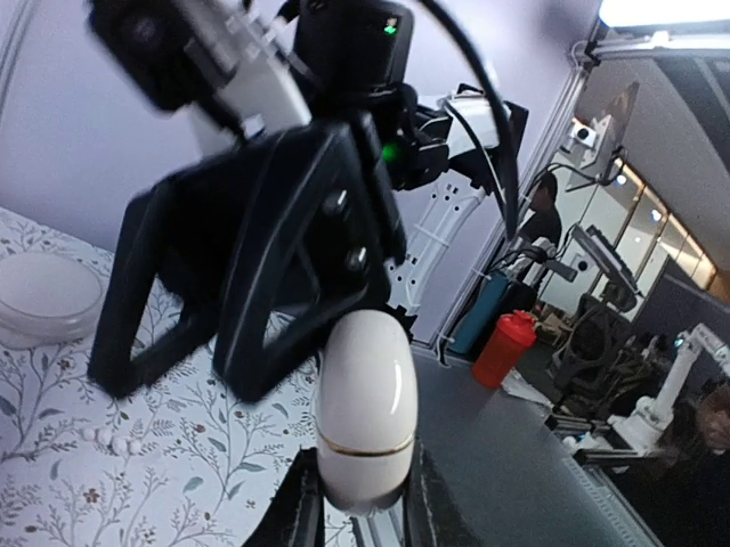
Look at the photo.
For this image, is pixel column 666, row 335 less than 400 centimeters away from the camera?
Yes

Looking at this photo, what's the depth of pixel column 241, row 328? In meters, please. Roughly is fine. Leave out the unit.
0.08

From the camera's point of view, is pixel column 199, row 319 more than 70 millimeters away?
Yes

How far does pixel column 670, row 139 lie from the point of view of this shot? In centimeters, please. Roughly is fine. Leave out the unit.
279

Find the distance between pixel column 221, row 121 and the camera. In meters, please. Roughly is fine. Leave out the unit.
0.13

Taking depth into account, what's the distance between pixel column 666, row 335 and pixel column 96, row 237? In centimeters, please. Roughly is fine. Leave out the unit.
395

